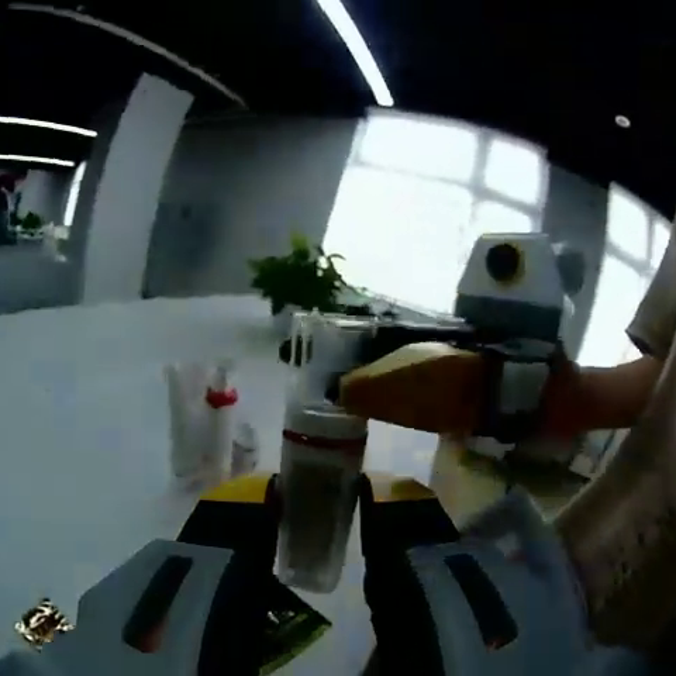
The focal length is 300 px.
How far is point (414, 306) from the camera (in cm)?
226.4
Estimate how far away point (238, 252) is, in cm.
270.9
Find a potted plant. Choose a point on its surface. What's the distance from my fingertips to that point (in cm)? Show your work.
Where the fingertips would meet: at (303, 461), depth: about 12.4 cm
Potted plant: at (299, 280), depth: about 102.3 cm
Ahead = object depth - fingertip depth = 102.3 - 12.4 = 89.9 cm
Right of the fingertips: about -3.4 cm
Down from the fingertips: about -27.7 cm
Distance = sqrt(ahead^2 + right^2 + down^2) = sqrt(89.9^2 + (-3.4)^2 + (-27.7)^2) = 94.1 cm
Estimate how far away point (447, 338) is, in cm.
15.2
